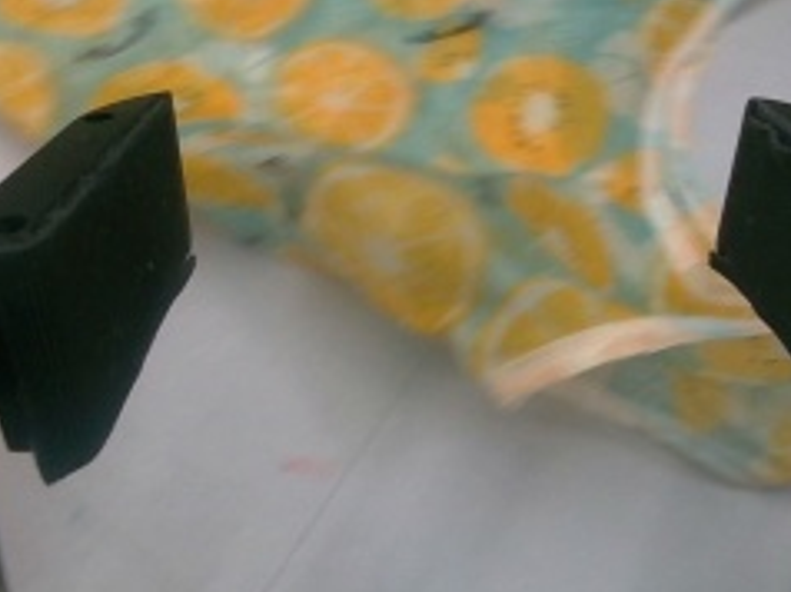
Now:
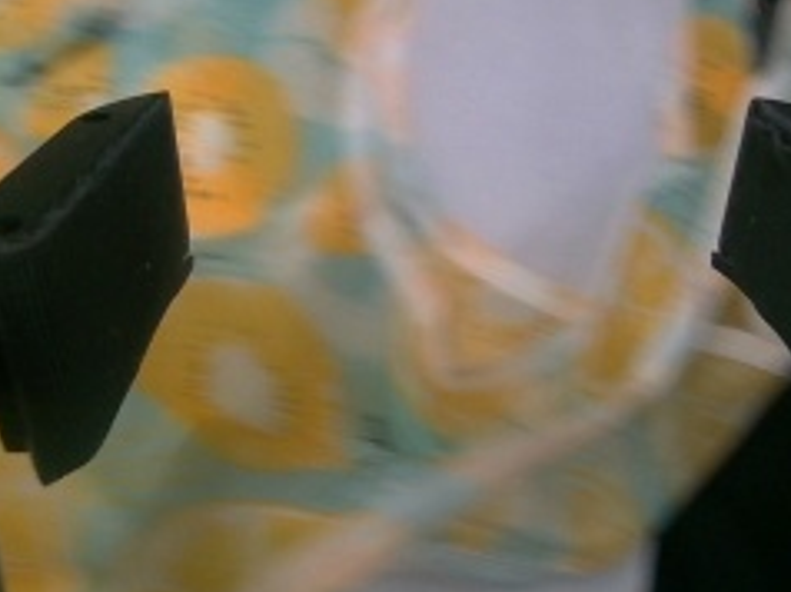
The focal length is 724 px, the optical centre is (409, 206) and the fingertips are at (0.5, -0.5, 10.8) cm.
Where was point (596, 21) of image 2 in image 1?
out of view
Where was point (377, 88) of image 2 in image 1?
[670, 107]
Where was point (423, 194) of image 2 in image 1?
[694, 186]
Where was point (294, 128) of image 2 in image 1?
[606, 118]
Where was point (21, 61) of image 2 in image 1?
[422, 28]
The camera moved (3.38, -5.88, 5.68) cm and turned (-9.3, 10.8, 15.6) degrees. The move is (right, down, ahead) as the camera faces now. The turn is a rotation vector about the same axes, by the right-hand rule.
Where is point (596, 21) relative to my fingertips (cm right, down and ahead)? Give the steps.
Match in image 1: out of view, so can't triangulate
Estimated depth ≈ 20.9 cm
Right of the camera = (x - centre x) * depth / focal length = (596 - 409) * 20.9 / 724 = 5.4 cm
Down from the camera = (y - centre y) * depth / focal length = (21 - 206) * 20.9 / 724 = -5.3 cm
Offset = (right, down, depth) - fingertips = (5.4, -5.3, 20.9) - (0.5, -0.5, 10.8) = (4.9, -4.8, 10.1) cm
Between the fingers? no
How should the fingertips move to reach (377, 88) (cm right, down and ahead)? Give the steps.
Match in image 1: (670, 107)
Lens distortion: small
Without the rotation = (670, 107) rotated by (9.3, -10.8, -15.6) degrees = (482, -57)
Shift in y = -57 - 88 = -145 px
Pixels from centre = -57 - 206 = -263 px
Depth = (focal length * move down - pixels from centre * move ahead) / shift = (724 * (-5.88) - (-263) * 5.68) / (-145) = (-4257.12 - (-1493.84)) / (-145) = -2763.28 / (-145) = 19.1 cm
Right of the camera = (x - centre x) * depth / focal length = (377 - 409) * 19.1 / 724 = -0.8 cm
Down from the camera = (y - centre y) * depth / focal length = (88 - 206) * 19.1 / 724 = -3.1 cm
Offset = (right, down, depth) - fingertips = (-0.8, -3.1, 19.1) - (0.5, -0.5, 10.8) = (-1.3, -2.6, 8.3) cm
Between the fingers? no
